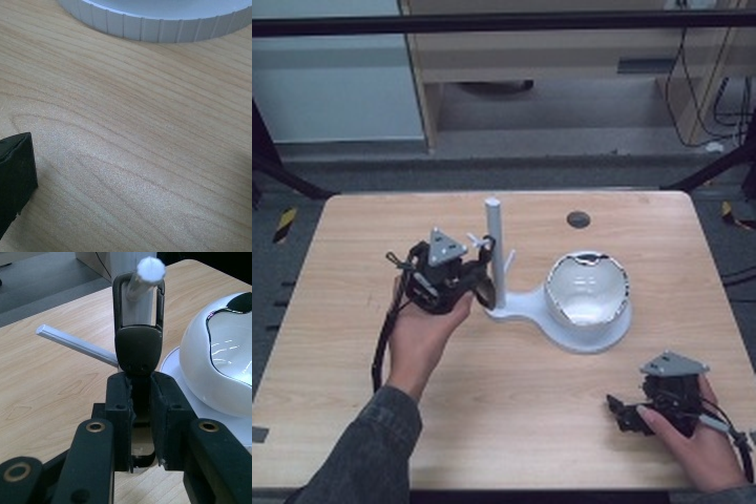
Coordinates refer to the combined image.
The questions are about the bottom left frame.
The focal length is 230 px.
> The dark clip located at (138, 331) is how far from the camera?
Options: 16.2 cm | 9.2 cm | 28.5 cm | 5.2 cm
9.2 cm
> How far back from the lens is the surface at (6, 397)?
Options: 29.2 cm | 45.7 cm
29.2 cm
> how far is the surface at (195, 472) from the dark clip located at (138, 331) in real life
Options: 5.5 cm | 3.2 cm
5.5 cm
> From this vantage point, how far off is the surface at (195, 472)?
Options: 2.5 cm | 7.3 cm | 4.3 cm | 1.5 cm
7.3 cm
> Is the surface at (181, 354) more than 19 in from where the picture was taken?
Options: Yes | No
No
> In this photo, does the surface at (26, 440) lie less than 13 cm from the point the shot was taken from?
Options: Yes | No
No
